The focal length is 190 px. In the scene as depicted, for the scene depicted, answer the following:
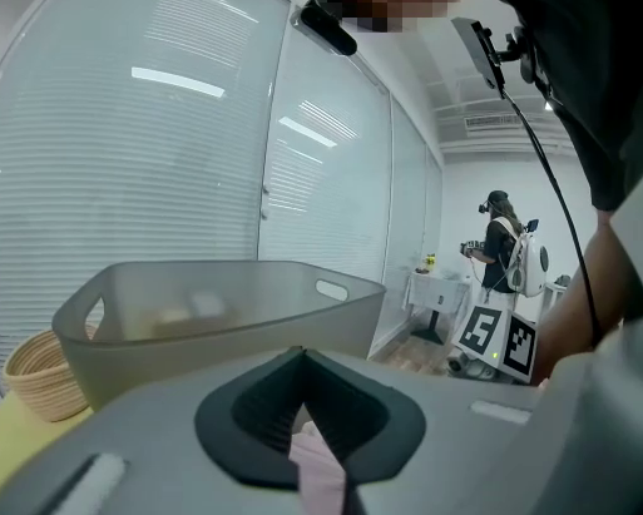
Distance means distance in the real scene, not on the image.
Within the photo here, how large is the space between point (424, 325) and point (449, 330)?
1.178 feet

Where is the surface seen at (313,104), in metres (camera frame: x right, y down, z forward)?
(-0.024, -0.807, 0.836)

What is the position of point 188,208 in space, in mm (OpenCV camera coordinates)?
(-428, -161, 516)

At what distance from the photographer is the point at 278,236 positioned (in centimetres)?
78.9

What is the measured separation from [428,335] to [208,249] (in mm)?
2550

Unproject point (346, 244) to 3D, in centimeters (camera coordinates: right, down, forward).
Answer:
(15.4, -7.7, 115.3)

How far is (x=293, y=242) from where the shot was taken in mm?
853

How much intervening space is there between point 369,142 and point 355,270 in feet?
3.03

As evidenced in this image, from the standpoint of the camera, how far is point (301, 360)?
0.10 metres

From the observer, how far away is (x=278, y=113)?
701mm

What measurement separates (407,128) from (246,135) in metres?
1.99

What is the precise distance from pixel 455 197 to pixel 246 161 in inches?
151.68

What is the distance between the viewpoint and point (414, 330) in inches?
89.62

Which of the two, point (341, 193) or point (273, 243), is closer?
point (273, 243)

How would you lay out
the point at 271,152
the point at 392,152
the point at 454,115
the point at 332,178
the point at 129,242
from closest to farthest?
the point at 129,242 → the point at 271,152 → the point at 332,178 → the point at 392,152 → the point at 454,115

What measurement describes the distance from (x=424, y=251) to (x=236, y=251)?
2.56 m

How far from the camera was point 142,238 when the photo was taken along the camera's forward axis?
16.59 inches

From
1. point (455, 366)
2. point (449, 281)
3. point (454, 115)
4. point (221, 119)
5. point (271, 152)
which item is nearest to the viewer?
point (455, 366)

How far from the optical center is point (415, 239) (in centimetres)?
213.4

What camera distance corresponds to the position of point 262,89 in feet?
2.04

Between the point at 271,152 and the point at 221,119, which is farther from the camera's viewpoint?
the point at 271,152

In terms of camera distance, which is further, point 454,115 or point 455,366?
point 454,115

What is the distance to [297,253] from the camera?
0.88 metres
